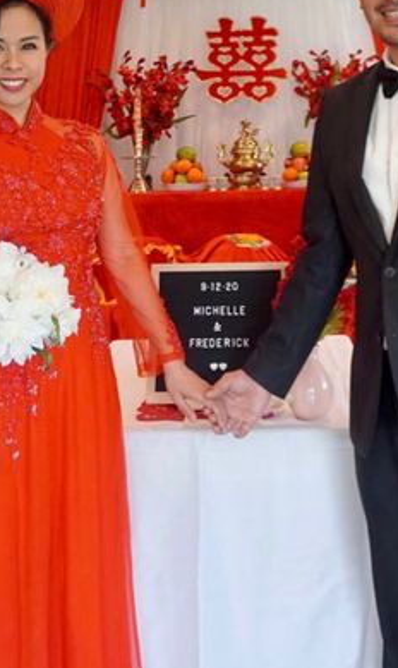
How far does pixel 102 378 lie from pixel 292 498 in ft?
1.53

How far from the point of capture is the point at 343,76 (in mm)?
6260

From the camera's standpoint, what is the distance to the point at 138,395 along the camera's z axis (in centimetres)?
228

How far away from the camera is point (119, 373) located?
2476 millimetres

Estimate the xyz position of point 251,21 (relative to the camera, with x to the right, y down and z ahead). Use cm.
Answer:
(36, -215, 653)

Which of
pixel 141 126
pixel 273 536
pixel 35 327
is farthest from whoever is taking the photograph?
pixel 141 126

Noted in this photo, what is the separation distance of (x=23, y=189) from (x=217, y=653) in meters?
1.00

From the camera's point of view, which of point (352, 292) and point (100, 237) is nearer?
point (100, 237)

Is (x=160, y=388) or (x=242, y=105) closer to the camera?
(x=160, y=388)

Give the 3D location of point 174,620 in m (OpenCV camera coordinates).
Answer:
(-0.05, 0.56, 2.02)

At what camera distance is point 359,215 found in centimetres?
166

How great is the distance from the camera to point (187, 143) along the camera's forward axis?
661 cm

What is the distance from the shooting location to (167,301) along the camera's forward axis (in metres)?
2.00

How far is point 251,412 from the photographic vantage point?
6.21 feet

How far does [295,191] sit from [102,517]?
3.97 metres

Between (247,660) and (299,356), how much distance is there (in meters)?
0.63

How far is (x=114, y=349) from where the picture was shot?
2707mm

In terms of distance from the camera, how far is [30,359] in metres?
1.75

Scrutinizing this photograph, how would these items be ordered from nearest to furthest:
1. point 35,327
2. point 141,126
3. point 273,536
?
point 35,327, point 273,536, point 141,126

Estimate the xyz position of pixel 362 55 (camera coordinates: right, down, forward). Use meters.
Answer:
(1.13, -1.92, 6.55)

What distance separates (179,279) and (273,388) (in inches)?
12.0

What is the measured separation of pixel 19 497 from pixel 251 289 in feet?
1.96

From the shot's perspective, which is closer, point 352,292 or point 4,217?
point 4,217
